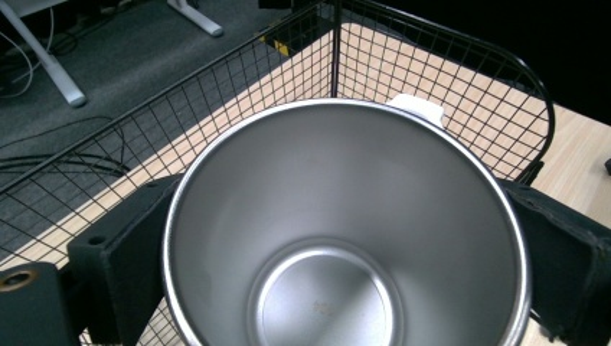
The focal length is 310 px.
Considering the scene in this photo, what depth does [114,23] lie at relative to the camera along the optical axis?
1.835 metres

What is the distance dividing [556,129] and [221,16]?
1.878 metres

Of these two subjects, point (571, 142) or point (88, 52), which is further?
point (88, 52)

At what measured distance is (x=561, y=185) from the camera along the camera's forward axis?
1.118 ft

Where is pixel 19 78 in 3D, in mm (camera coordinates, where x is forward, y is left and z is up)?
(1565, 1442, 477)

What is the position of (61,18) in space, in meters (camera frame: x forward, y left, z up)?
(1.729, 1.361, 0.865)

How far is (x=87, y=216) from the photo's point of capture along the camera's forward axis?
34.2 cm

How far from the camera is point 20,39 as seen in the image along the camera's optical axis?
1.641 m

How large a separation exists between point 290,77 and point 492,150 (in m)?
0.288

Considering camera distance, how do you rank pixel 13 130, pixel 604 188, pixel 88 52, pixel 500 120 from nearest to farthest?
pixel 604 188
pixel 500 120
pixel 13 130
pixel 88 52

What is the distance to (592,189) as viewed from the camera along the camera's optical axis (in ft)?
1.105

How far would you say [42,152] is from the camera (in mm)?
1285

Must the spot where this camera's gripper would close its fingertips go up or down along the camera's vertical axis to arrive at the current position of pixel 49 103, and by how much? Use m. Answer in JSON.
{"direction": "up", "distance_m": 0.337}

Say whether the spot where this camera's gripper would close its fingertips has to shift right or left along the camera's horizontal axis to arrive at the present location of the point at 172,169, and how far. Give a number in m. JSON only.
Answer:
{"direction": "left", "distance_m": 0.169}

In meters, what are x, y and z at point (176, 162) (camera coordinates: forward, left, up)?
(0.377, 0.156, 0.013)

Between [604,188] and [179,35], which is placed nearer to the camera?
[604,188]

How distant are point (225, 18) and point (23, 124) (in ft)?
3.741

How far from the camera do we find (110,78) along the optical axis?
1.542 m

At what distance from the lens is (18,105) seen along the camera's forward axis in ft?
4.748

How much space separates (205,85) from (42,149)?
0.721 metres

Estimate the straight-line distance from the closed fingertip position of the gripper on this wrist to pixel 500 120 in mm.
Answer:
381

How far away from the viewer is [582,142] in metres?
0.375

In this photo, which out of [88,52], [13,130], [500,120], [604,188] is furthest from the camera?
[88,52]

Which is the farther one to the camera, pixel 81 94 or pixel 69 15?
pixel 69 15

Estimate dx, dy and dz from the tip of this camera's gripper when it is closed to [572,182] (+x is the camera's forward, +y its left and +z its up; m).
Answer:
(0.229, -0.285, -0.003)

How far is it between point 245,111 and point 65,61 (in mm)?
1765

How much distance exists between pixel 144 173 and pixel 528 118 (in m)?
0.484
